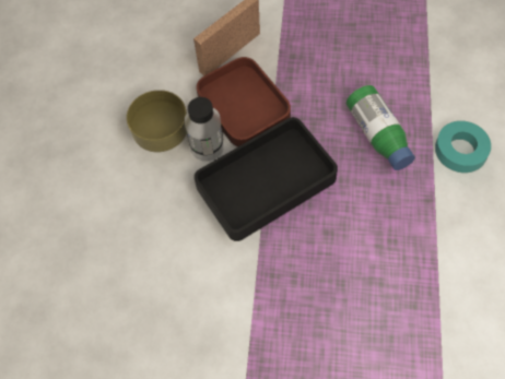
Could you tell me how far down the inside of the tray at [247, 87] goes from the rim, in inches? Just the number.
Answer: 0.7
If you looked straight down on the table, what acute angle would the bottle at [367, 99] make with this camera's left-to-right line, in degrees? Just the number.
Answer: 66
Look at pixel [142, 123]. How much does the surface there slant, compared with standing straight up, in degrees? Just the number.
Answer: 90
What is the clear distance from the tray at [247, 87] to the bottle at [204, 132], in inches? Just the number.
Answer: 0.2
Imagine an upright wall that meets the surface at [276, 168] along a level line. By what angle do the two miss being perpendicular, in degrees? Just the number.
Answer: 0
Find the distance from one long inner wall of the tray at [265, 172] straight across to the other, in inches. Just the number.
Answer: 3.5
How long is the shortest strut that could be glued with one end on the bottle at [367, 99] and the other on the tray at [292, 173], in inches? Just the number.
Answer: 2.2
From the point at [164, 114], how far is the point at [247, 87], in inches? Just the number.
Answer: 4.6
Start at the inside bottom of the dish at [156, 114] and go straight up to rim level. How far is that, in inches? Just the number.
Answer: 0.9
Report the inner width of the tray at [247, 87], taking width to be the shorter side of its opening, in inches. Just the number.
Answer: 3.3
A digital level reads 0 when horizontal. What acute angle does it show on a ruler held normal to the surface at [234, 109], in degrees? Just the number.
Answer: 90
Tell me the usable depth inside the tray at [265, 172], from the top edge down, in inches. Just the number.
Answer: 0.9
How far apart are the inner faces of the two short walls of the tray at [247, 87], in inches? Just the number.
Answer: 4.3
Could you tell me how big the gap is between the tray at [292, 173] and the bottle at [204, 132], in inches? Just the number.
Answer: 0.6
